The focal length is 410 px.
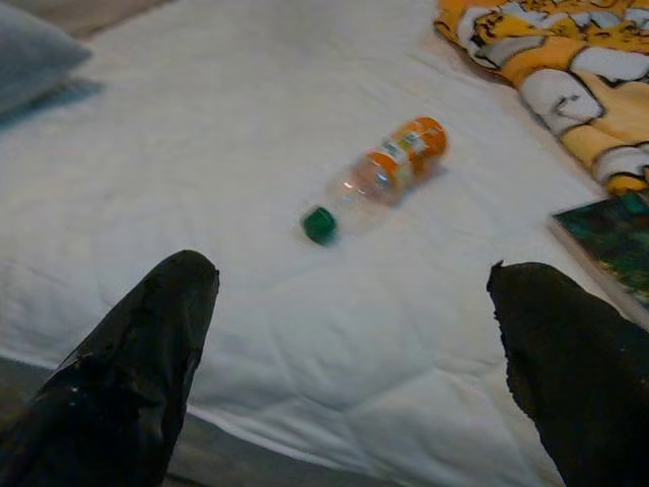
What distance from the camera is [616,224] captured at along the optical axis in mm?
354

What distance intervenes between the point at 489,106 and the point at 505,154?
0.13 metres

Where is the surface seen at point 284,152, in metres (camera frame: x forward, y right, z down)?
(0.497, -0.048, -0.107)

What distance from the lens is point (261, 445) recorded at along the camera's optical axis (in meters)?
0.34

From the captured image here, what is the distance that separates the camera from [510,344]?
90 mm

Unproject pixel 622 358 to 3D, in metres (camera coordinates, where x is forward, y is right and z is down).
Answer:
(0.061, 0.045, 0.018)

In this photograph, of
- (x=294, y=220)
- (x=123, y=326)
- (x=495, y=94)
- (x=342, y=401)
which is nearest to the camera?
(x=123, y=326)

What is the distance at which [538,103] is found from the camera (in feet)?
1.72

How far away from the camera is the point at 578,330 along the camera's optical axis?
0.07 m

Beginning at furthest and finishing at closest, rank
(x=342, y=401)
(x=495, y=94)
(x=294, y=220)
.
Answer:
(x=495, y=94) → (x=294, y=220) → (x=342, y=401)

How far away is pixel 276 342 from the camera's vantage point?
334 millimetres

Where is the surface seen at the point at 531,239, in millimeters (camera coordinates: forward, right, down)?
(372, 189, -1)

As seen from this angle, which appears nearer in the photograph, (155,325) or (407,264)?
(155,325)

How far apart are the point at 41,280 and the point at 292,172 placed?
0.27 m

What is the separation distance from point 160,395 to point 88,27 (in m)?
1.05

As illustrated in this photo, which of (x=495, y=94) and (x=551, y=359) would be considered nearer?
(x=551, y=359)

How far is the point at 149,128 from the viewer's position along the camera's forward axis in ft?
1.83

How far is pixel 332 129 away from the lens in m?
0.54

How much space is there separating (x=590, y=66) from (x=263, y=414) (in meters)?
0.55

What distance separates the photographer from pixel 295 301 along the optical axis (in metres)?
0.35

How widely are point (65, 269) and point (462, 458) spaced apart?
380mm

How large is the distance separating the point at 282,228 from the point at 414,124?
177mm

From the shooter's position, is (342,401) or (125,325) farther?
(342,401)
